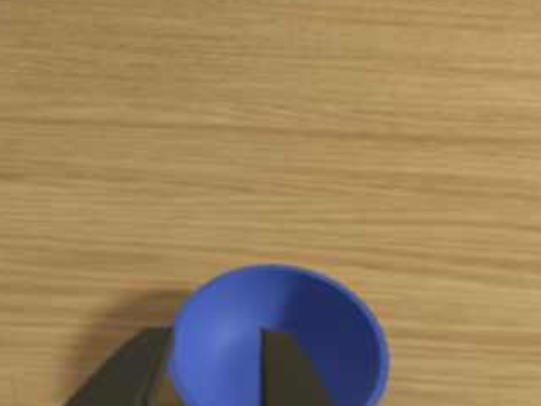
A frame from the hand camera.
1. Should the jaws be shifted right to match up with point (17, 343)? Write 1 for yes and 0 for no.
0
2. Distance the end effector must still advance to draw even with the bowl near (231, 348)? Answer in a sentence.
It's 8.0 cm.
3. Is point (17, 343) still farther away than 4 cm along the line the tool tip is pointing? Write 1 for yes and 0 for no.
1
